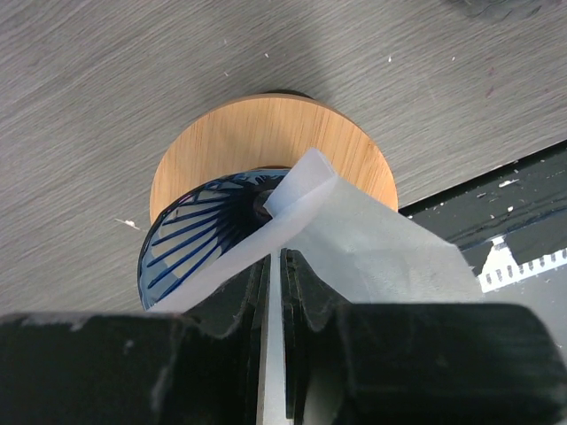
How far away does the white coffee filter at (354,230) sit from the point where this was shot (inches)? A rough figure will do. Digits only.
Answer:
6
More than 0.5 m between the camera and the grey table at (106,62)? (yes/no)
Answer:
no
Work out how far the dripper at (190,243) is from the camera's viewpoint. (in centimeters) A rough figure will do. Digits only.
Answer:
16
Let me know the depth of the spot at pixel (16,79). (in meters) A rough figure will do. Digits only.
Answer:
0.27
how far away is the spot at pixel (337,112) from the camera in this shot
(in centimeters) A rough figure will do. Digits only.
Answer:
15
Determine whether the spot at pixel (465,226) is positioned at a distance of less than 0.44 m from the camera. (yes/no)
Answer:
yes
